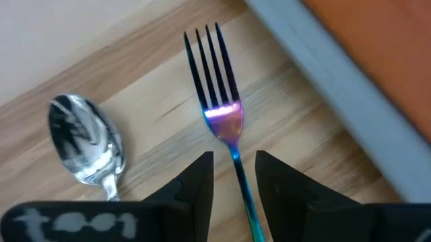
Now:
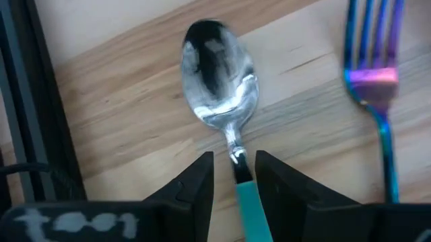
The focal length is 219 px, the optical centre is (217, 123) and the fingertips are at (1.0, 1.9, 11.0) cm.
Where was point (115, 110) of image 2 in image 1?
[8, 180]
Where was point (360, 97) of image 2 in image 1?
[216, 131]
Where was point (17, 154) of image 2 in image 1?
out of view
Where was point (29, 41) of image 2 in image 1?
out of view
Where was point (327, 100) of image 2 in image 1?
[194, 138]
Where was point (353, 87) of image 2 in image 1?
[211, 123]
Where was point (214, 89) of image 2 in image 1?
[85, 152]
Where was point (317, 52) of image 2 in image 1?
[180, 98]
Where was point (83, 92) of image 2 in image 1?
out of view
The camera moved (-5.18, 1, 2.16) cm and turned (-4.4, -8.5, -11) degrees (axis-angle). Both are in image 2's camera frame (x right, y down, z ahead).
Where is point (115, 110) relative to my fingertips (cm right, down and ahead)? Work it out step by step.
In image 1: (8, 180)
Lens distortion: small
Corrected for the turn = (8, 180) rotated by (4.4, 8.5, 11) degrees = (60, 124)
Shift in x = 60 - 115 = -55 px
Pixels from centre = 60 - 217 = -157 px
Depth = (focal length * move right - pixels from centre * move ahead) / shift = (219 * (-5.18) - (-157) * 2.16) / (-55) = (-1134.42 - (-339.12)) / (-55) = -795.3 / (-55) = 14.5 cm
Right of the camera = (x - centre x) * depth / focal length = (115 - 217) * 14.5 / 219 = -6.8 cm
Down from the camera = (y - centre y) * depth / focal length = (110 - 123) * 14.5 / 219 = -0.9 cm
From the fingertips = (right, down, depth) - fingertips = (-6.8, -0.9, 14.5) - (1.0, 1.9, 11.0) = (-7.8, -2.8, 3.5) cm
If I closed now, would that point be between the fingertips? no
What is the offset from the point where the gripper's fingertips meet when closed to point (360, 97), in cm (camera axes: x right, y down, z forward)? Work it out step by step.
In image 1: (216, 131)
Lens distortion: small
Corrected for the turn = (216, 131) rotated by (4.4, 8.5, 11) degrees = (249, 117)
Shift in x = 249 - 360 = -111 px
Pixels from centre = 249 - 217 = 32 px
Depth = (focal length * move right - pixels from centre * move ahead) / shift = (219 * (-5.18) - 32 * 2.16) / (-111) = (-1134.42 - 69.12) / (-111) = -1203.54 / (-111) = 10.8 cm
Right of the camera = (x - centre x) * depth / focal length = (360 - 217) * 10.8 / 219 = 7.1 cm
Down from the camera = (y - centre y) * depth / focal length = (97 - 123) * 10.8 / 219 = -1.3 cm
From the fingertips = (right, down, depth) - fingertips = (7.1, -1.3, 10.8) - (1.0, 1.9, 11.0) = (6.1, -3.2, -0.2) cm
If I closed now, would that point be between the fingertips? no
